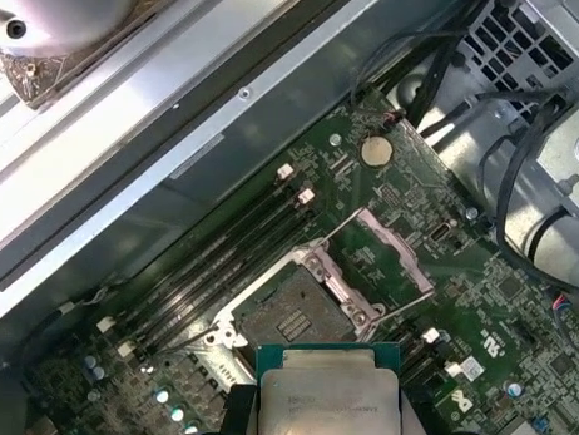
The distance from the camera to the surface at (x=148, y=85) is 14.2 inches.
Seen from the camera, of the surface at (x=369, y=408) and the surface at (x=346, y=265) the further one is the surface at (x=346, y=265).
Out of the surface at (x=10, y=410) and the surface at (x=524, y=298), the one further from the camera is the surface at (x=524, y=298).
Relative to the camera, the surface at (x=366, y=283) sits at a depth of 12.6 inches.
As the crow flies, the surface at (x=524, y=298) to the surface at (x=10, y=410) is 12.1 inches.
